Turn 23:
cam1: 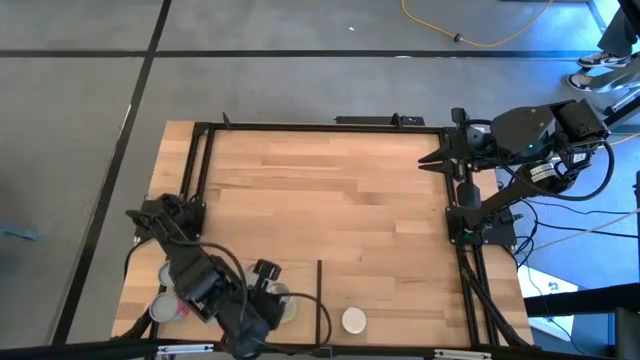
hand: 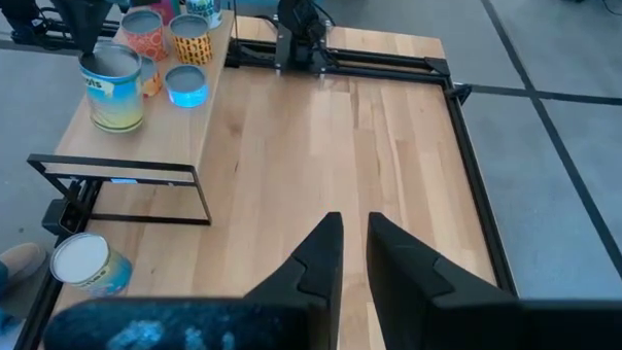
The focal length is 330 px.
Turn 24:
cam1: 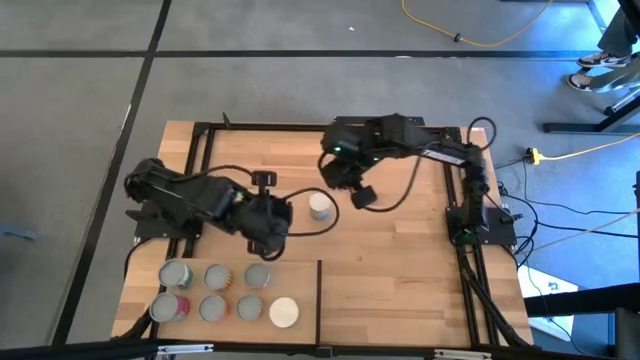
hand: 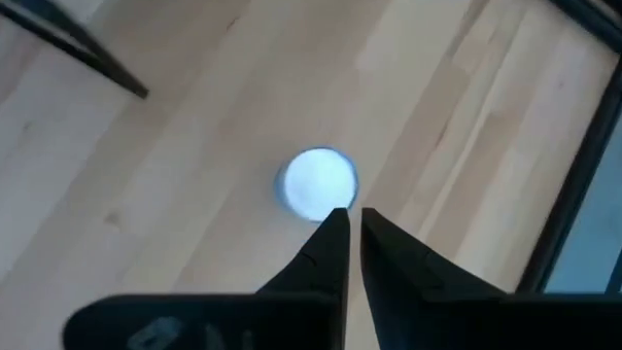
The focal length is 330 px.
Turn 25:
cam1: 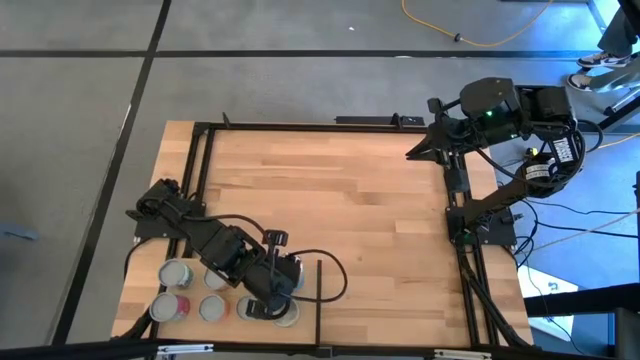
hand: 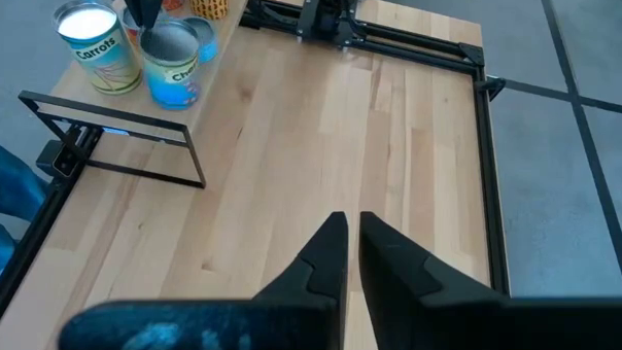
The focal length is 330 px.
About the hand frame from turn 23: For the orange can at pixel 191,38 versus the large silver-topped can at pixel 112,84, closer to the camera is the large silver-topped can.
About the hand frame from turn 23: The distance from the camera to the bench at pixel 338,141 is 719 millimetres.
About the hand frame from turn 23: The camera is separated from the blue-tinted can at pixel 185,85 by 530 millimetres.
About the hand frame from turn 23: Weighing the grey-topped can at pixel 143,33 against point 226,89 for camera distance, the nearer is the grey-topped can at pixel 143,33.
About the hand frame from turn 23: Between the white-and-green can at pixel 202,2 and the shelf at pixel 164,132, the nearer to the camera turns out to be the shelf.
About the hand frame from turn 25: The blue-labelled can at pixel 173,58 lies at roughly 388 millimetres from the camera.
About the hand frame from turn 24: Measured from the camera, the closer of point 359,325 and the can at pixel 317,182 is the can at pixel 317,182.
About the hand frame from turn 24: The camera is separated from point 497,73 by 440 millimetres.
